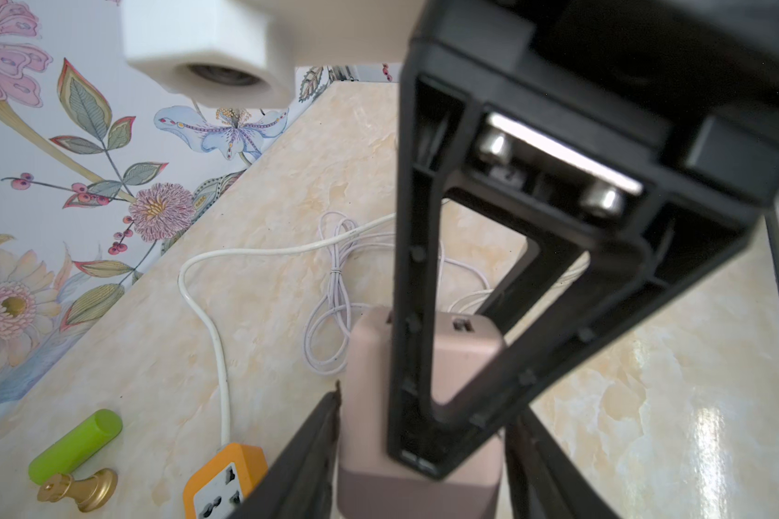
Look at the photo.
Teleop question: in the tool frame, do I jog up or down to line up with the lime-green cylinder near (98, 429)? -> down
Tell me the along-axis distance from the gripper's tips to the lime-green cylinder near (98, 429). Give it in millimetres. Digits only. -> 123
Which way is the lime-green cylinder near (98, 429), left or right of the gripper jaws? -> left
